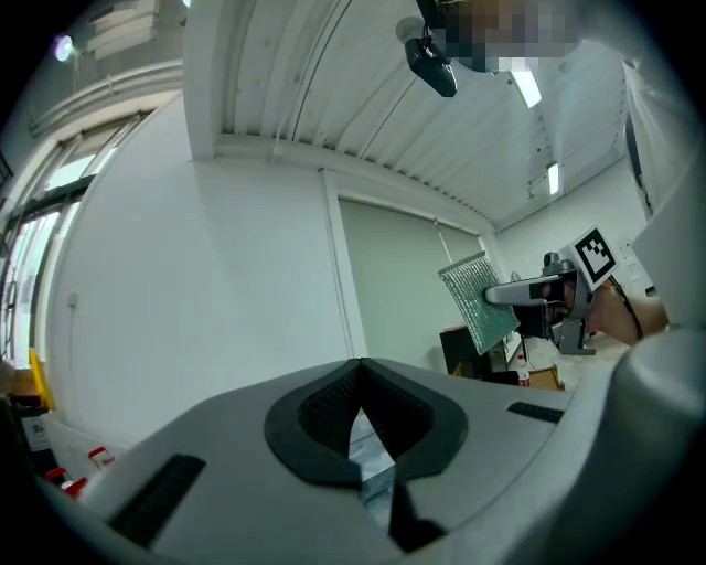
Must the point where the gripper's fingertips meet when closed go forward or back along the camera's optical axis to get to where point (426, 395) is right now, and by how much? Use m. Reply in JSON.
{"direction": "back", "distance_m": 0.046}

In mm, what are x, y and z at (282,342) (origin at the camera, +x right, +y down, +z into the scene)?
(-407, 356, 842)

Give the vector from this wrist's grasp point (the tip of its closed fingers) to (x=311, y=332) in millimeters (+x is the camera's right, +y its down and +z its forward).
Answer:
(-273, 268, 825)

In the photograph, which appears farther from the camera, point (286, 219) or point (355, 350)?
point (286, 219)

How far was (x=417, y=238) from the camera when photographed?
2032mm

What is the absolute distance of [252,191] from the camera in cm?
108.3

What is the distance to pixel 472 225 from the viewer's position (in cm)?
275.0

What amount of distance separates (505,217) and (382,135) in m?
3.612

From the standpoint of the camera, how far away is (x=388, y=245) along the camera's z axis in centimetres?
174.3

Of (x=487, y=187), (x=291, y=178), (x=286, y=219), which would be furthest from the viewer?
(x=487, y=187)

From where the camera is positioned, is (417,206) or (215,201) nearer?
(215,201)

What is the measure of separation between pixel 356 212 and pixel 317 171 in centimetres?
58.8

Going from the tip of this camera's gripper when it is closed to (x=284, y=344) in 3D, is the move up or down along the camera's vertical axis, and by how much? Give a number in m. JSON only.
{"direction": "down", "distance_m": 0.315}

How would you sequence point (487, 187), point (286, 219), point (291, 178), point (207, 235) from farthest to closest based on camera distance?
point (487, 187) → point (291, 178) → point (286, 219) → point (207, 235)

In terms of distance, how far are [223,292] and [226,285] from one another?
0.048 m

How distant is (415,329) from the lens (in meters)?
1.510

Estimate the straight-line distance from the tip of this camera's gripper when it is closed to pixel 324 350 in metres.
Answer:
0.919

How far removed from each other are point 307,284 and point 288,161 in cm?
116.2

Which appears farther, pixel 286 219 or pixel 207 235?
pixel 286 219

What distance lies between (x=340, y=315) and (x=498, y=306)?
93.8cm

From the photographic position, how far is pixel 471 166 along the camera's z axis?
163.0 centimetres

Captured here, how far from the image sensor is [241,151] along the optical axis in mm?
1027

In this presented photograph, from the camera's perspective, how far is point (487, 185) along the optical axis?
1.983 meters

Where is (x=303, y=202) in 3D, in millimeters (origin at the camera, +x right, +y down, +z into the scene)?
(-434, -626, 1267)

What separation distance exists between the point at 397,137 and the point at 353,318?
1.688 meters

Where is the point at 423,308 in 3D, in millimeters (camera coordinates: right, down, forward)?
(693, 315, 1654)

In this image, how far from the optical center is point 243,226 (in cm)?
96.6
